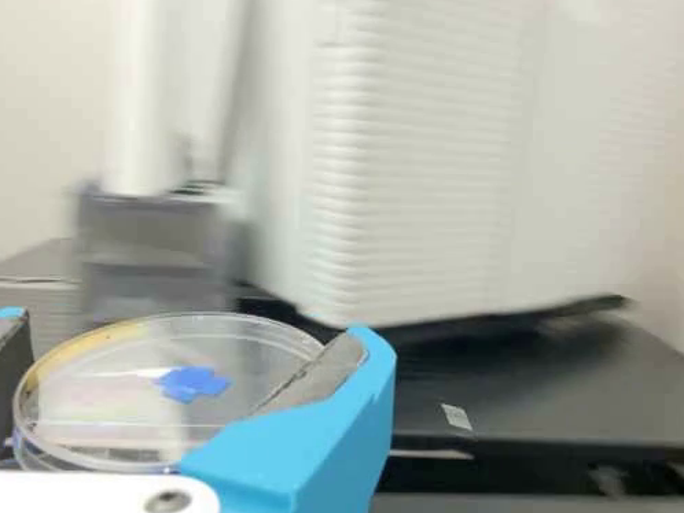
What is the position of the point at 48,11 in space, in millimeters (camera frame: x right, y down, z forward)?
(-313, -262, 673)

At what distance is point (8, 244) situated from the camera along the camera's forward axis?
744mm

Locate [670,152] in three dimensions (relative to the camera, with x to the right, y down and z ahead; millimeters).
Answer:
(276, -87, 502)

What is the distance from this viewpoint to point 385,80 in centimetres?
33.6

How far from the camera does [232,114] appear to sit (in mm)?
464

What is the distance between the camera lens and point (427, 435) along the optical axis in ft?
1.040

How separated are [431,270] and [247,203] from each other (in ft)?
0.504

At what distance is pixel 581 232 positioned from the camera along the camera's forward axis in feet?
1.497

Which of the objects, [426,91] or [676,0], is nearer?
[426,91]

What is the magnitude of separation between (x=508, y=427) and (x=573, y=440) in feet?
0.112

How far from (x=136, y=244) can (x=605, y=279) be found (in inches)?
14.40

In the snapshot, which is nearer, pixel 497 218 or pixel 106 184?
pixel 106 184

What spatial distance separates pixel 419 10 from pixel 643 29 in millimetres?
206

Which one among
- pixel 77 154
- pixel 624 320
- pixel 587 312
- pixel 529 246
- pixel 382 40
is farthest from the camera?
pixel 77 154

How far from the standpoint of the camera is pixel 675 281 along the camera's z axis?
1.798 feet

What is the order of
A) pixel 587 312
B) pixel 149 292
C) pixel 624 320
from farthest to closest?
pixel 624 320 → pixel 587 312 → pixel 149 292

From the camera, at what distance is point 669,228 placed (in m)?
0.560

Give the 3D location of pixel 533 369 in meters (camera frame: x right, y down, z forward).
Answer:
(0.136, 0.081, 0.418)

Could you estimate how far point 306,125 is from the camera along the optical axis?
37.6cm

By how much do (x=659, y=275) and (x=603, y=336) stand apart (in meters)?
0.114

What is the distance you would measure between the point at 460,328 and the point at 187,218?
0.197 meters

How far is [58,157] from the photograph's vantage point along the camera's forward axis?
0.720 m

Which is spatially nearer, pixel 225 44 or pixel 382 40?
pixel 382 40
